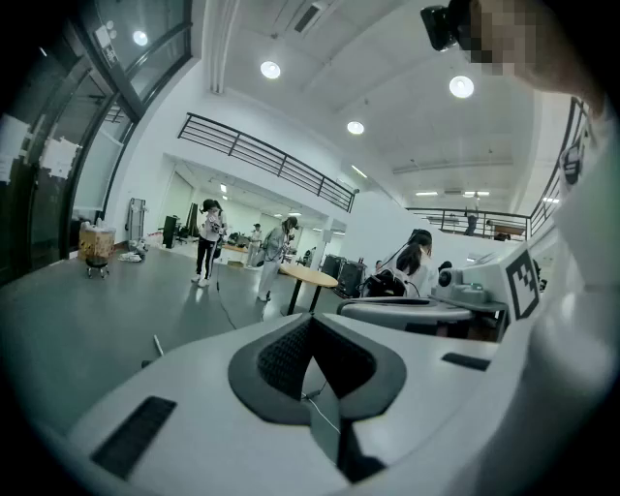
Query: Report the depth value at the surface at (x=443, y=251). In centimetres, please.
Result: approx. 321 cm
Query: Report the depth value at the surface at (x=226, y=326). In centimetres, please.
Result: approx. 150 cm
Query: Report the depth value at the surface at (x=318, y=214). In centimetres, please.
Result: approx. 551 cm
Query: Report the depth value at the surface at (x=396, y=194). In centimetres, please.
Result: approx. 747 cm
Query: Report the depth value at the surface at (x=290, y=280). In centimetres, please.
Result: approx. 437 cm
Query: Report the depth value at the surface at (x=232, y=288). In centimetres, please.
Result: approx. 261 cm
